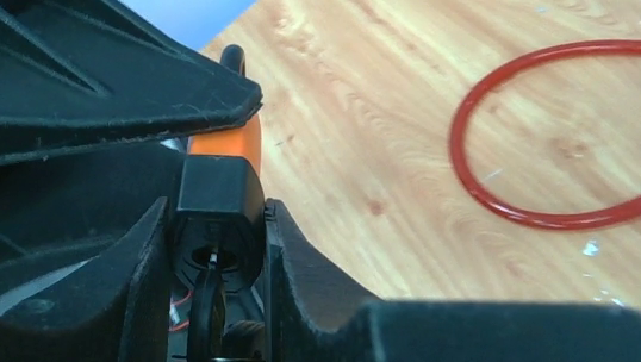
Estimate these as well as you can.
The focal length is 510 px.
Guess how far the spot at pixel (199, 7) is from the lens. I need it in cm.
approximately 68 cm

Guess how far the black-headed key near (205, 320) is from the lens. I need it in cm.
approximately 12 cm

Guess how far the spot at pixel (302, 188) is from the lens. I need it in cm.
approximately 55 cm

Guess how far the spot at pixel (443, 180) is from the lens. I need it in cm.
approximately 49 cm

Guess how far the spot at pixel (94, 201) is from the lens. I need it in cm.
approximately 15 cm

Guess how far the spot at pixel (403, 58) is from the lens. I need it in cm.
approximately 56 cm

